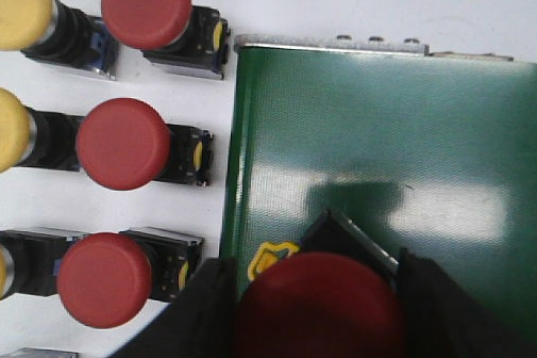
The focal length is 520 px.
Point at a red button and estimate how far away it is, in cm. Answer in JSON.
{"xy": [320, 330], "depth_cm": 10.9}
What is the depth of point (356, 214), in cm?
20.7
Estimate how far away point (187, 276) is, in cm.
25.4
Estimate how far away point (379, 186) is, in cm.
20.8
